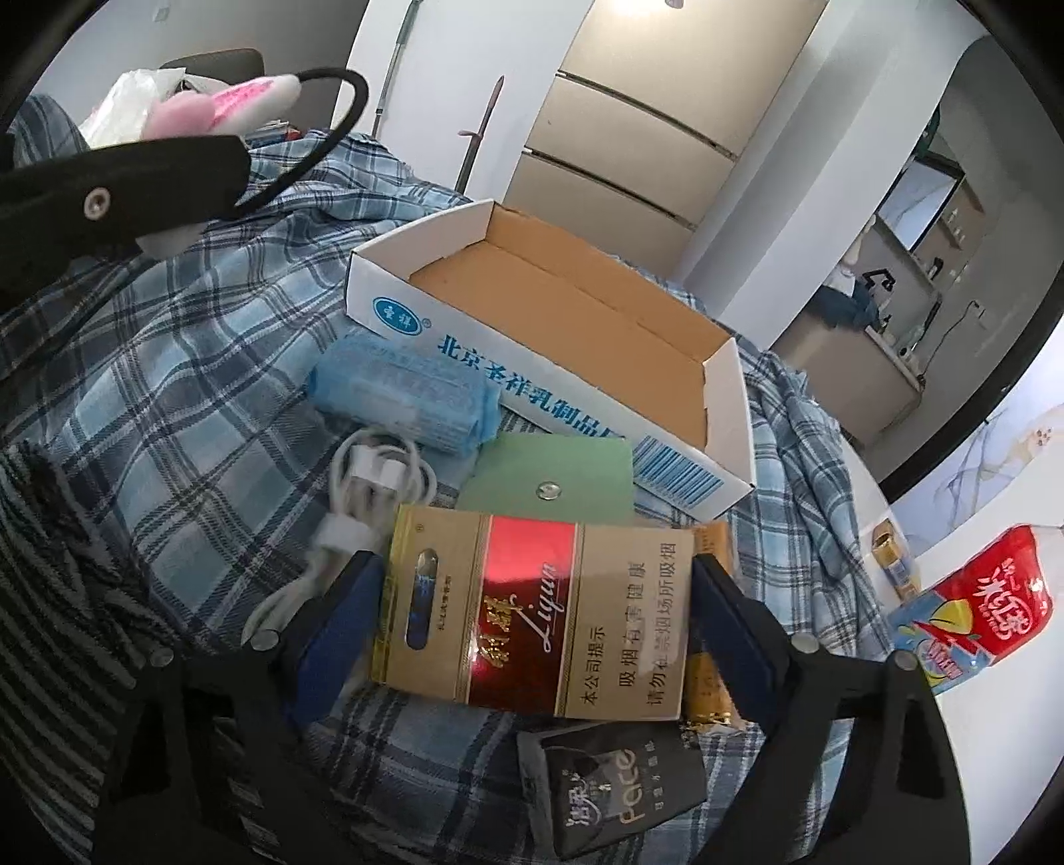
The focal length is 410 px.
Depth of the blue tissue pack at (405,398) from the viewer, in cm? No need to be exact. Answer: 16 centimeters.
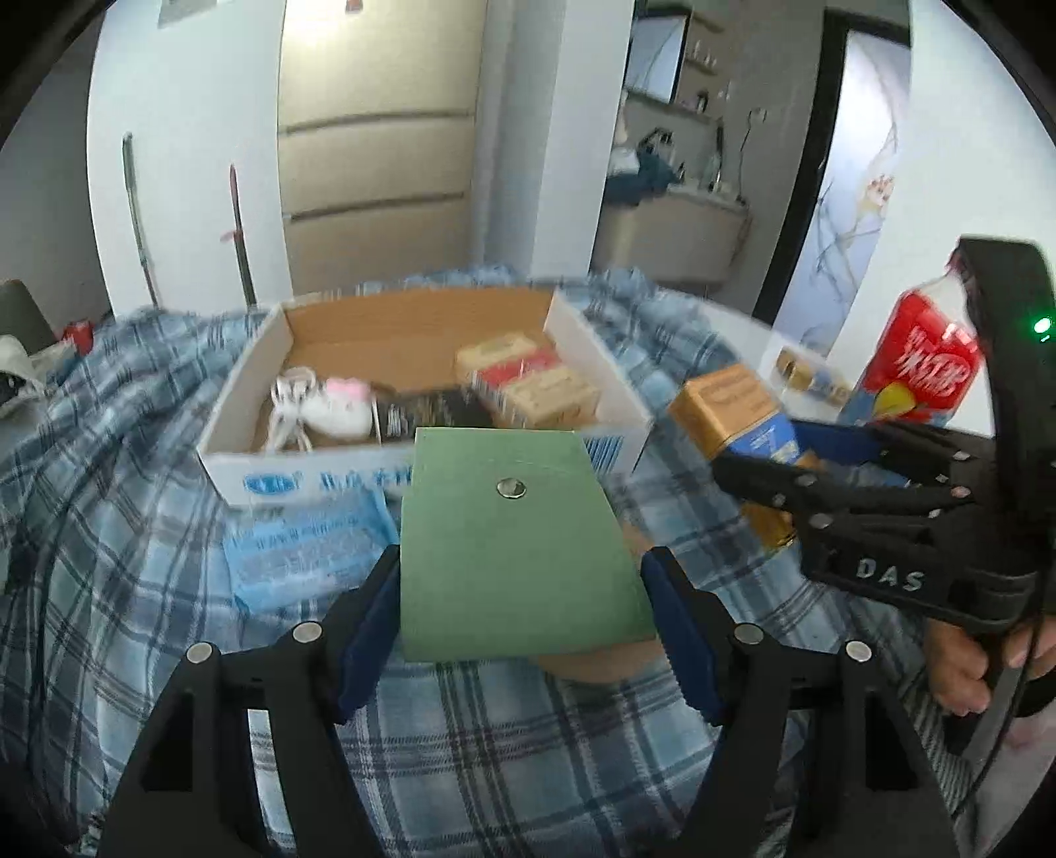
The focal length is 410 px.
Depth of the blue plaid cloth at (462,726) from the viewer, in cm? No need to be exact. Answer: 13 centimeters.
